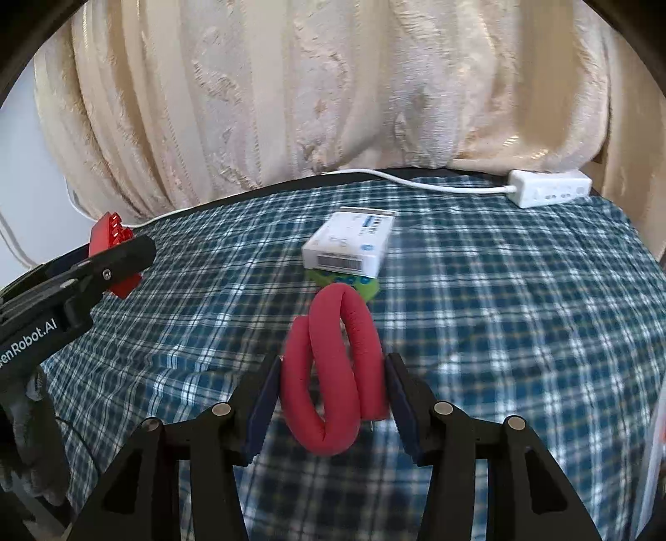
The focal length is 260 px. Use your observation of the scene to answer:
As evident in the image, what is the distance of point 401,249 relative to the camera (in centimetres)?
24.1

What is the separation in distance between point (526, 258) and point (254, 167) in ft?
1.431

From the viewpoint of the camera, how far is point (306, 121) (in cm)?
32.3

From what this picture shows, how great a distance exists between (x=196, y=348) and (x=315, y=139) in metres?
0.335

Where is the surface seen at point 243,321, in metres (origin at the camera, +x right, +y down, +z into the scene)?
(-0.081, 0.026, 0.217)

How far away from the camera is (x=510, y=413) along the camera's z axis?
0.118m

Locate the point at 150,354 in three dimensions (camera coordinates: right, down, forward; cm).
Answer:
(-19.0, 6.3, 20.8)

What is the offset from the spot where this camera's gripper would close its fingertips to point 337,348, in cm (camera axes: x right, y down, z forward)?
(0.0, -1.3, -2.0)

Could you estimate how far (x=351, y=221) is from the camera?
240mm

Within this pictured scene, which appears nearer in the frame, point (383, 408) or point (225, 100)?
point (383, 408)

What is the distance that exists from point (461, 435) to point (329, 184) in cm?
38.8

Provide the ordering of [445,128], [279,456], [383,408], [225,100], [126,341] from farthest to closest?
[225,100], [445,128], [126,341], [279,456], [383,408]

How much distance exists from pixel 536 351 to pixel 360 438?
0.448ft

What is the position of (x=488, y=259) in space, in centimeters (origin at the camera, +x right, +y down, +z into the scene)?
(14.4, -3.1, 20.8)

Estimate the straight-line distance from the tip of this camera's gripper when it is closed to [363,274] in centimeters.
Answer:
8.6

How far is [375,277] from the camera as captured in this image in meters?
0.197

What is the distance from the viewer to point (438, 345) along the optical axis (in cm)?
16.5

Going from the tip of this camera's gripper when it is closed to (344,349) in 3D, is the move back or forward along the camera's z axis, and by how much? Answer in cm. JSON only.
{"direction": "back", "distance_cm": 1.9}

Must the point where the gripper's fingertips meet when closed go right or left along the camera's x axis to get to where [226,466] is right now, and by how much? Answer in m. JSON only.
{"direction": "left", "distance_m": 0.031}

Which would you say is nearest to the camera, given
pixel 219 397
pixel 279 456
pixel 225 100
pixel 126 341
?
pixel 279 456

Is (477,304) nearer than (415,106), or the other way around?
(477,304)

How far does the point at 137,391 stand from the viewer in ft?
0.579

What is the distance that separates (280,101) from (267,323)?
1.079 ft

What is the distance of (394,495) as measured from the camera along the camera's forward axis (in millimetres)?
105

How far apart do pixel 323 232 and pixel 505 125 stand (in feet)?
1.105

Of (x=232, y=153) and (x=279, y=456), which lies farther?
(x=232, y=153)

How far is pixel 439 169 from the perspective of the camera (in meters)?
0.337
